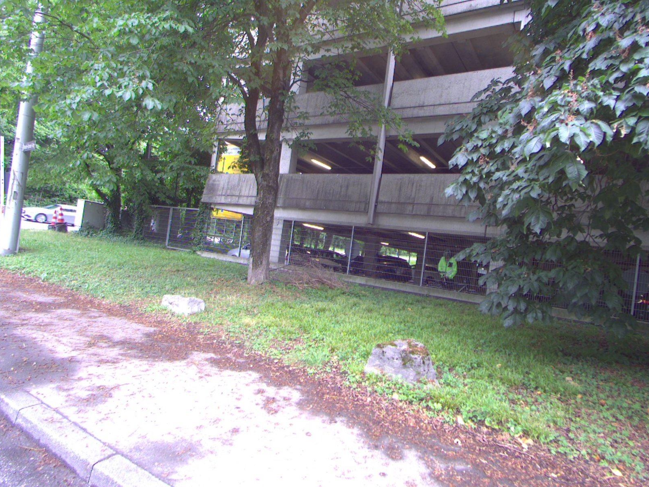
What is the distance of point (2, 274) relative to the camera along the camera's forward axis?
8434 mm

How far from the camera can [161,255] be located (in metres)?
14.2

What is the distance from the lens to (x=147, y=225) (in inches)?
914

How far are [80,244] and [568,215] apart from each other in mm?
15408

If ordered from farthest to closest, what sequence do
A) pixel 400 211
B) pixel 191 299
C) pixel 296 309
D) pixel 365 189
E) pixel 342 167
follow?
pixel 342 167, pixel 365 189, pixel 400 211, pixel 296 309, pixel 191 299

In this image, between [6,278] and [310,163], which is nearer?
[6,278]

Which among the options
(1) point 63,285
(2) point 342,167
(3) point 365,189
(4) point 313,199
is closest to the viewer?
(1) point 63,285

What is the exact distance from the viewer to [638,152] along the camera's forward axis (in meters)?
2.68

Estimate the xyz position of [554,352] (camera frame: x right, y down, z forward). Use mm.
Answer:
(3248, 1482, 5459)

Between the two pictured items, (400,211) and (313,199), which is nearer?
(400,211)

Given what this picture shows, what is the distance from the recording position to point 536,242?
5133 mm

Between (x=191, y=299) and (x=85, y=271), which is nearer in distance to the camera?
(x=191, y=299)

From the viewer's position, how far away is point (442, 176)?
11.5 meters

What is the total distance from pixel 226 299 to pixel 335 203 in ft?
21.8

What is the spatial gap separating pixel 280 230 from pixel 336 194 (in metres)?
2.72

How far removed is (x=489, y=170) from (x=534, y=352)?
2844 millimetres

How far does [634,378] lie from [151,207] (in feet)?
63.4

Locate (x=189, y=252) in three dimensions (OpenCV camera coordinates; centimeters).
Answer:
(-565, 37, 1706)

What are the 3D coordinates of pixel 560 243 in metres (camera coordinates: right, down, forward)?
(2.80, 0.00, 4.63)

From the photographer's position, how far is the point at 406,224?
39.6 feet

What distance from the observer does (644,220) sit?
408 cm

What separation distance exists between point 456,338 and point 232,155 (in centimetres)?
2740

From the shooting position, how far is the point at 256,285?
874cm
